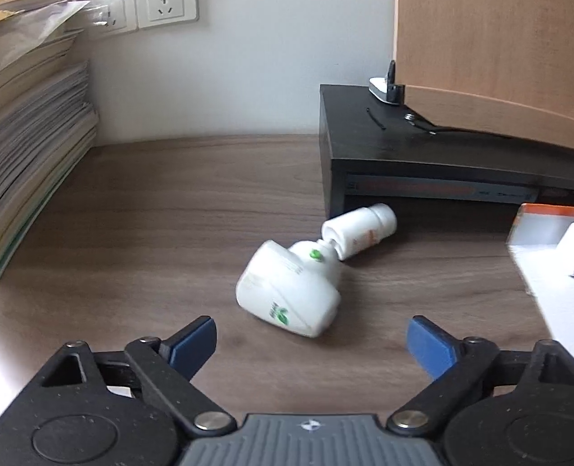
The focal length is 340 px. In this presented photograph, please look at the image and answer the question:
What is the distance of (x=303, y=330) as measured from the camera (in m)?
0.20

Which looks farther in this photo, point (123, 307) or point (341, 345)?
point (123, 307)

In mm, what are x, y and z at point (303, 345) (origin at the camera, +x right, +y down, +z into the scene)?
(11, 75, 214)

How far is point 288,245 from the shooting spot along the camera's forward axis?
286 millimetres

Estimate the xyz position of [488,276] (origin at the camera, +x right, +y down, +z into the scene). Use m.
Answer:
(0.173, 0.037, 0.250)

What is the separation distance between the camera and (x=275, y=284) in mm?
196

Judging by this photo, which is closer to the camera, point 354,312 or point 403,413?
point 403,413

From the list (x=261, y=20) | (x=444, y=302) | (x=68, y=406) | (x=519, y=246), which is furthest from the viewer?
(x=261, y=20)

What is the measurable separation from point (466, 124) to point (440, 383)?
276 millimetres

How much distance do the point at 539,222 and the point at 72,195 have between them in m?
0.52

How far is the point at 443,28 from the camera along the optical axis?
0.797 feet

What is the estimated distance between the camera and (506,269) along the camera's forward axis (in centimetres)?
25.5

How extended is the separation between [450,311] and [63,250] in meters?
0.36

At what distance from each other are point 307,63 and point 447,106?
8.04 inches

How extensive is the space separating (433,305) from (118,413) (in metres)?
0.23

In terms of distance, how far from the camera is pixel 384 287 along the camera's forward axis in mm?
248

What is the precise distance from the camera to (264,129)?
457 millimetres

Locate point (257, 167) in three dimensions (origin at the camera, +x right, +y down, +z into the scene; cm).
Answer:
(-3.5, -7.6, 38.4)

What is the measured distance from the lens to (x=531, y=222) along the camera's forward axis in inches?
9.91

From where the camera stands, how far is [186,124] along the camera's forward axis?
1.493 ft

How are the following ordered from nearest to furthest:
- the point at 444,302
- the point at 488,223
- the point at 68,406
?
the point at 68,406, the point at 444,302, the point at 488,223

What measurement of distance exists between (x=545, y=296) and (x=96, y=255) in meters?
0.41
